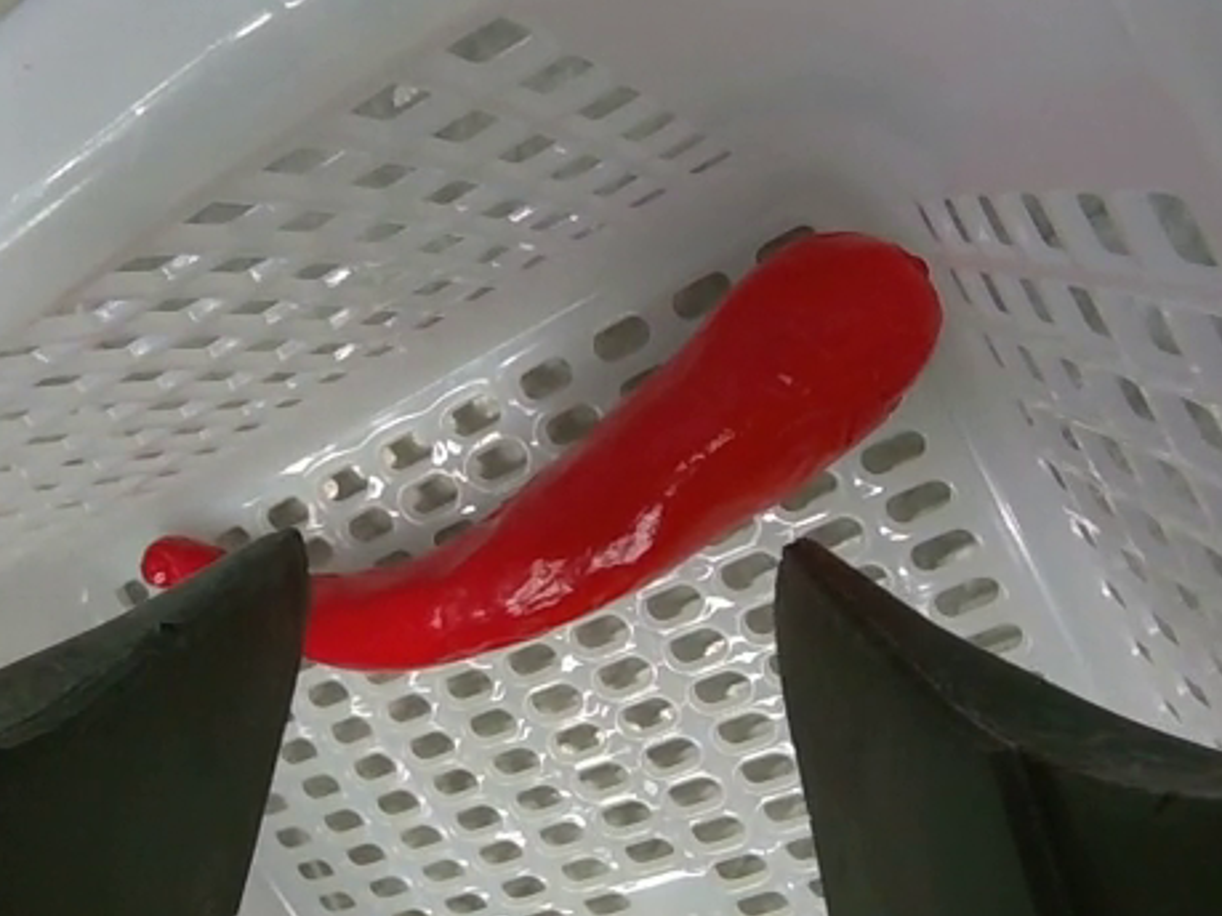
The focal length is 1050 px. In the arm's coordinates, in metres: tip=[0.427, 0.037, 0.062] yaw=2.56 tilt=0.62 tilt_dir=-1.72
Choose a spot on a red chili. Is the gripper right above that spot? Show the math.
Red chili: at (821, 339)
Where the gripper would land: (563, 527)
Offset right in the picture ≈ 0.037 m
Offset up in the picture ≈ 0.031 m
Picture right, in the arm's axes = (cos(yaw), sin(yaw)) = (cos(2.56), sin(2.56)) = (-0.836, 0.549)
Picture up, in the arm's axes = (-sin(yaw), cos(yaw)) = (-0.549, -0.836)
Move = offset right × picture right + offset up × picture up = 0.037 × (-0.836, 0.549) + 0.031 × (-0.549, -0.836) = (-0.048, -0.006) m
New position = tip + move = (0.427, 0.037) + (-0.048, -0.006) = (0.379, 0.031) m
Distance to move = √((-0.048)² + (-0.006)²) = 0.048 m
Lined up (within 0.02 m)? 0.048 ≥ 0.02, so no
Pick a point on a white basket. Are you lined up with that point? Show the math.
White basket: at (299, 225)
Where the gripper would land: (563, 527)
Offset right in the picture ≈ -0.013 m
Offset up in the picture ≈ 0.051 m
Picture right, in the arm's axes = (cos(yaw), sin(yaw)) = (cos(2.56), sin(2.56)) = (-0.836, 0.549)
Picture up, in the arm's axes = (-sin(yaw), cos(yaw)) = (-0.549, -0.836)
Move = offset right × picture right + offset up × picture up = -0.013 × (-0.836, 0.549) + 0.051 × (-0.549, -0.836) = (-0.017, -0.050) m
New position = tip + move = (0.427, 0.037) + (-0.017, -0.050) = (0.410, -0.013) m
Distance to move = √((-0.017)² + (-0.050)²) = 0.053 m
Lined up (within 0.02 m)? 0.053 ≥ 0.02, so no
